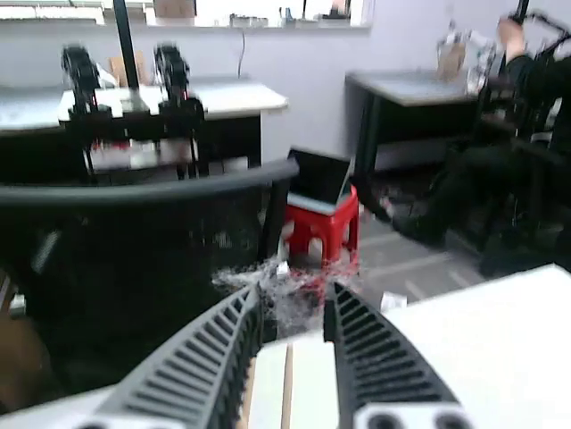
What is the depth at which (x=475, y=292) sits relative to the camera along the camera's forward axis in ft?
2.001

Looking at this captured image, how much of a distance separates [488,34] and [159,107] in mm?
2042

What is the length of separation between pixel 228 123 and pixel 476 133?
1107 mm

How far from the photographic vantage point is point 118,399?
79mm

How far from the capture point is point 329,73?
205.3 cm

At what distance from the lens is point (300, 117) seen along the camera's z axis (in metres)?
2.101

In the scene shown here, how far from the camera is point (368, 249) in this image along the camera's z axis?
1840mm

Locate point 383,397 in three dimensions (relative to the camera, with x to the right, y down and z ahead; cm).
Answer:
(1.9, 3.6, 8.1)

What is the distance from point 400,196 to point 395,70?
0.677 meters

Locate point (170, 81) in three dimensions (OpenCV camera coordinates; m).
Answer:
(-0.295, -0.341, 1.030)

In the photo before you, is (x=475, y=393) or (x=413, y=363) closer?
(x=413, y=363)

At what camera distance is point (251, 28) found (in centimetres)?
181.6

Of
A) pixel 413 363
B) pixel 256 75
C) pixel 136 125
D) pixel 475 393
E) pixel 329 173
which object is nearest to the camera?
pixel 413 363

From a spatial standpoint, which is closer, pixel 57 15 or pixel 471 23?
pixel 57 15

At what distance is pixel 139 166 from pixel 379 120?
4.389 ft

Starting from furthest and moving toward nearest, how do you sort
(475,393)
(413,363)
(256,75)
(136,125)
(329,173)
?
1. (256,75)
2. (329,173)
3. (136,125)
4. (475,393)
5. (413,363)

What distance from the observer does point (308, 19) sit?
1893mm

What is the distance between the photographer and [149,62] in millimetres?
1746

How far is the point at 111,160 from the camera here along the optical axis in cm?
115.3

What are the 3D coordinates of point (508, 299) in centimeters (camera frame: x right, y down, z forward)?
(32.8, 12.4, 59.7)

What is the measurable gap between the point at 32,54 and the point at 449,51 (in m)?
1.851

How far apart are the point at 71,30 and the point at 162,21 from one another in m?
0.353

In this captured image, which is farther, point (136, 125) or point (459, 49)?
point (459, 49)
